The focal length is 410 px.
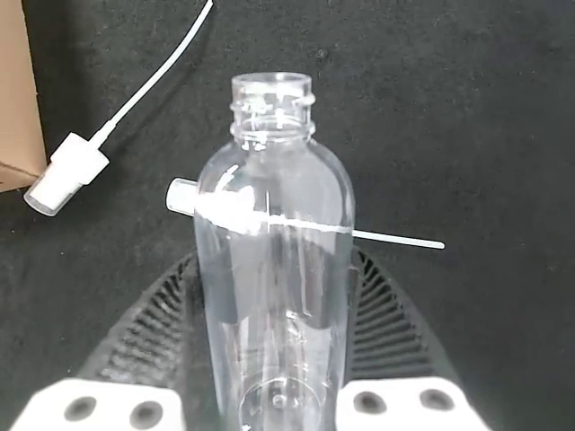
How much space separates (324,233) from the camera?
10.9cm

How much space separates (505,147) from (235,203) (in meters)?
0.17

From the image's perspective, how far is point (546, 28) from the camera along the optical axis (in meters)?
0.22

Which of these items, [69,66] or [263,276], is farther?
[69,66]

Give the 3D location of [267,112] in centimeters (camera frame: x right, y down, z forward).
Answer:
(-0.4, -2.5, 10.3)

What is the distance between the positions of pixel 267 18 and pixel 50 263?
0.18m

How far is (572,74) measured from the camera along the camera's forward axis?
0.725 feet

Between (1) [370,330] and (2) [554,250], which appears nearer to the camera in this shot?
(1) [370,330]

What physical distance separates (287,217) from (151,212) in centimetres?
13.6

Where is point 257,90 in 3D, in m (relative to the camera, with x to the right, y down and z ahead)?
(-0.006, -0.030, 0.101)

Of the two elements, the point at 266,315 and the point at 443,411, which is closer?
the point at 443,411

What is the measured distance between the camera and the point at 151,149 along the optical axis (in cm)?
22.4

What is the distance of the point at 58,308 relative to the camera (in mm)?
216

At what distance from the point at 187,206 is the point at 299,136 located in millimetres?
116

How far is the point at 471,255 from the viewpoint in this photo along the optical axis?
211 millimetres

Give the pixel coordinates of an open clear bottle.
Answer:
[274,243]

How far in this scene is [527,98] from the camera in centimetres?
22.0

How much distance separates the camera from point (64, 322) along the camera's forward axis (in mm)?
216
